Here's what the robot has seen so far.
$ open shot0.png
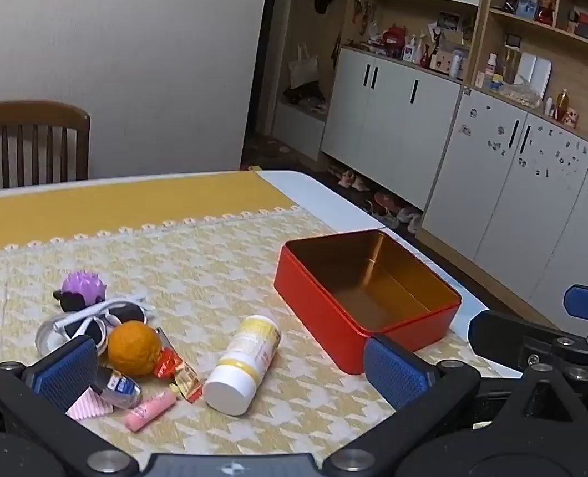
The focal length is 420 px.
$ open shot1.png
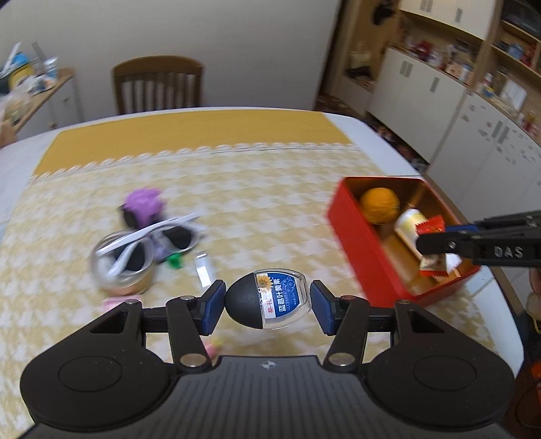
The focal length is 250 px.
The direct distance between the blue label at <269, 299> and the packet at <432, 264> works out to 12.7 cm.
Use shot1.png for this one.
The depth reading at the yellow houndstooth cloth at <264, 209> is 34.8 cm.
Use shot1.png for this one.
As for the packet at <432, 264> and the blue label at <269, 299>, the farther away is the packet.
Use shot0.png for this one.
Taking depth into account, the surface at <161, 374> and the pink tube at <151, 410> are 4.0 cm apart.
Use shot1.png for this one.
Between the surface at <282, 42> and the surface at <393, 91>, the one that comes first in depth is the surface at <282, 42>.
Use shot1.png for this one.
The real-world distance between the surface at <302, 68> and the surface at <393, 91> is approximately 141.9 cm.
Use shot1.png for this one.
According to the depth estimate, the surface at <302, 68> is 116.1 cm from the camera.
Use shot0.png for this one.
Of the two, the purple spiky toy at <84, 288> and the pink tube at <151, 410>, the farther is the purple spiky toy.
